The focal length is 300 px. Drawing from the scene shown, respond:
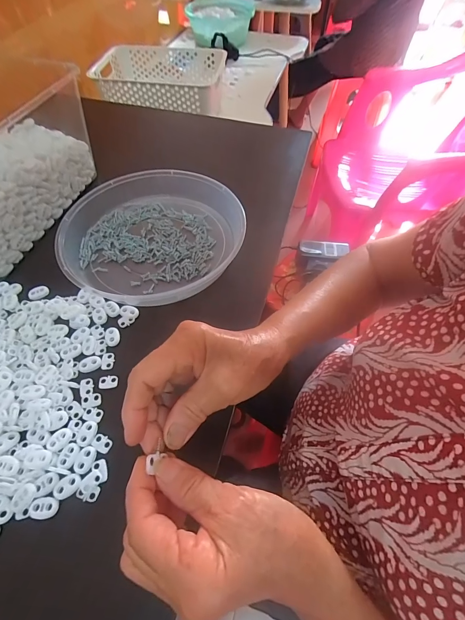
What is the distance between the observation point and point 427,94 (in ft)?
3.434

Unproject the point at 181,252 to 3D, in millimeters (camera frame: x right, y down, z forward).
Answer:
(-68, -77, 409)

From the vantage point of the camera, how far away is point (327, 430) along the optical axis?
31.3 centimetres

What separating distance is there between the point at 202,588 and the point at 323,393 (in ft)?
0.758

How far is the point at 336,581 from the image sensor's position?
17.1 centimetres

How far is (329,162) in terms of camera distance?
45.56 inches

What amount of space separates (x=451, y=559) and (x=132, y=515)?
6.76 inches

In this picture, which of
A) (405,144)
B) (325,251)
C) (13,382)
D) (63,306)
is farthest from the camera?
(405,144)

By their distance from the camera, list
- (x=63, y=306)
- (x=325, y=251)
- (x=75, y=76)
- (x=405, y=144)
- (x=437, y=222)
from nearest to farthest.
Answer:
(x=437, y=222) → (x=63, y=306) → (x=75, y=76) → (x=325, y=251) → (x=405, y=144)

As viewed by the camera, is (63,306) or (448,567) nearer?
(448,567)

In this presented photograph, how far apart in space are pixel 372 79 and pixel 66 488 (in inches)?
55.75

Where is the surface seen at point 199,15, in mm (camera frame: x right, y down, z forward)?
(-119, -1075, 1112)

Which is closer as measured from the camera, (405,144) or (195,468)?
(195,468)

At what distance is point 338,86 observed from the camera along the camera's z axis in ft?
4.958

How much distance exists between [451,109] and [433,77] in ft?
0.482

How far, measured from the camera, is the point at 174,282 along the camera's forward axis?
384 mm

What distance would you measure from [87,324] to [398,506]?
13.08 inches

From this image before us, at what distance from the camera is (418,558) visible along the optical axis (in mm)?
178

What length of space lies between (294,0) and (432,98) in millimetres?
668

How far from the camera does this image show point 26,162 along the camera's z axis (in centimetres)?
37.5

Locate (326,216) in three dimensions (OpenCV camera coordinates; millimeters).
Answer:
(454, -449, 1468)

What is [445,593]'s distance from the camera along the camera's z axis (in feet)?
0.538

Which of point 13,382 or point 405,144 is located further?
point 405,144
